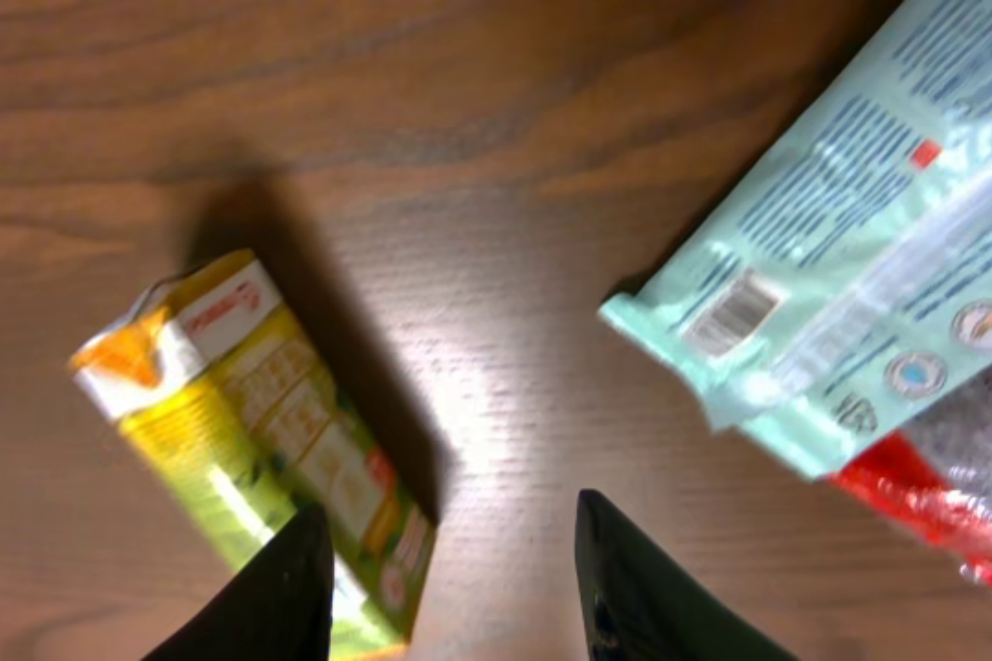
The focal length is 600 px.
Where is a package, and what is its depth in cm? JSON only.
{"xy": [206, 377], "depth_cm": 16.8}
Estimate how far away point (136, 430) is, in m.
0.17
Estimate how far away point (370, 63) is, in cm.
17.4
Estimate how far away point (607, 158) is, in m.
0.17
